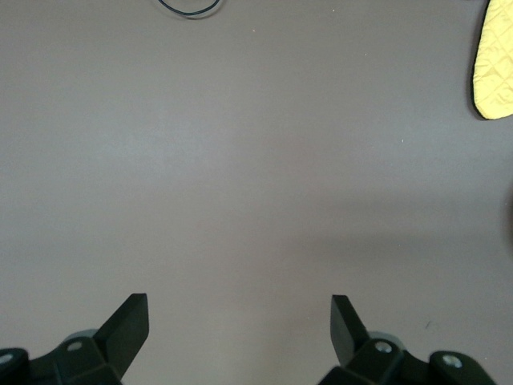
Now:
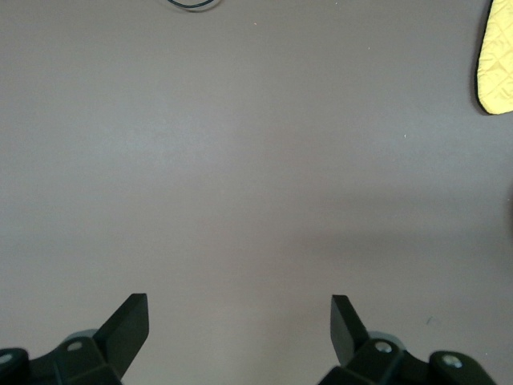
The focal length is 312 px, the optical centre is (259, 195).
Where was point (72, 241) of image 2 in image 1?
[72, 246]
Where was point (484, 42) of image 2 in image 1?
[479, 49]
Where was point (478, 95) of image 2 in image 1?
[475, 101]
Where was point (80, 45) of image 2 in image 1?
[81, 52]
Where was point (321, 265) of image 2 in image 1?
[320, 269]
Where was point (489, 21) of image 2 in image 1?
[484, 28]
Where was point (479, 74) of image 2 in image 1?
[475, 80]
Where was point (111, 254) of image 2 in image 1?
[110, 259]
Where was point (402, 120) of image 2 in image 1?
[400, 125]
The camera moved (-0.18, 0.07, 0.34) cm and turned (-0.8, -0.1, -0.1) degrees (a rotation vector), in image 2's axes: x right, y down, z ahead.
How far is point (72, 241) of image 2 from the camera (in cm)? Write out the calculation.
Same point in image 1: (72, 246)
Lens distortion: small
Without the rotation = (72, 246) rotated by (0.8, 0.1, 0.1) degrees = (73, 241)
Disparity in x = 73 - 72 = 1 px, too small to triangulate
Estimated depth ~ 62.9 cm
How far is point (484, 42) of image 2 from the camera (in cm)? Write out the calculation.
Same point in image 1: (479, 49)
Lens distortion: small
Without the rotation = (479, 49) rotated by (0.8, 0.1, 0.1) degrees = (482, 44)
Disparity in x = 482 - 484 = -2 px, too small to triangulate
Estimated depth ~ 57.0 cm
